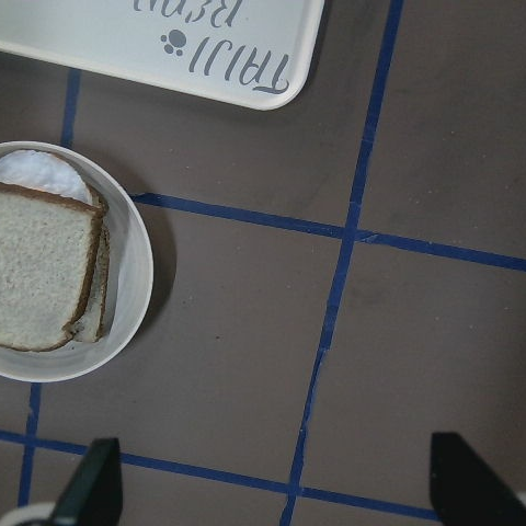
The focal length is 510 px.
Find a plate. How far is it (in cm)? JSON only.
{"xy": [130, 273], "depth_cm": 42.8}
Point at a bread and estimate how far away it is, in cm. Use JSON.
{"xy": [29, 241], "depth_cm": 39.4}
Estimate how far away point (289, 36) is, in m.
0.400
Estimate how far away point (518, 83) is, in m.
0.400
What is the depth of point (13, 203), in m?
0.384
